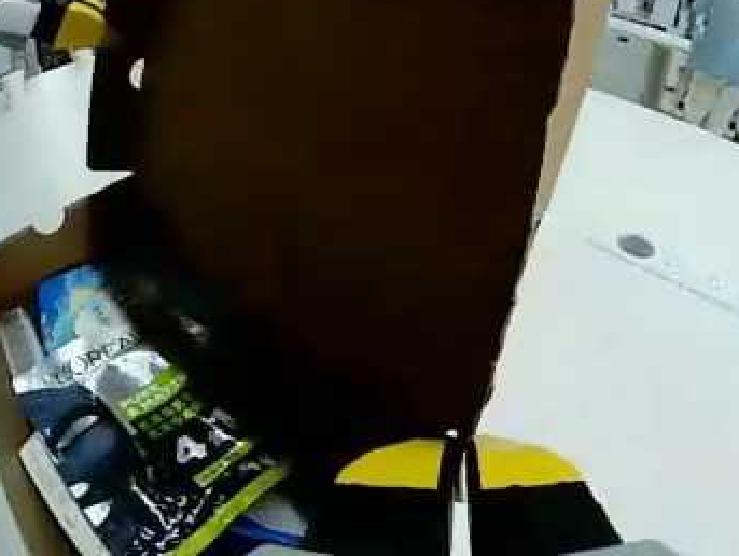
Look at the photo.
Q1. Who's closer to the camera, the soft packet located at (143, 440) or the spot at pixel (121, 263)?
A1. The soft packet located at (143, 440).

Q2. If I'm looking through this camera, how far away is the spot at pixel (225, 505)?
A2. Approx. 0.150 m.

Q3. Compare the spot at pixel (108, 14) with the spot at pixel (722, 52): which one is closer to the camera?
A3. The spot at pixel (108, 14).

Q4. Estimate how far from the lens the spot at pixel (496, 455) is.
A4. Approx. 0.092 m.

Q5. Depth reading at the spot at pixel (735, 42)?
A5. Approx. 1.544 m.

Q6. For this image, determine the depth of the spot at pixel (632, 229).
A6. Approx. 0.410 m.

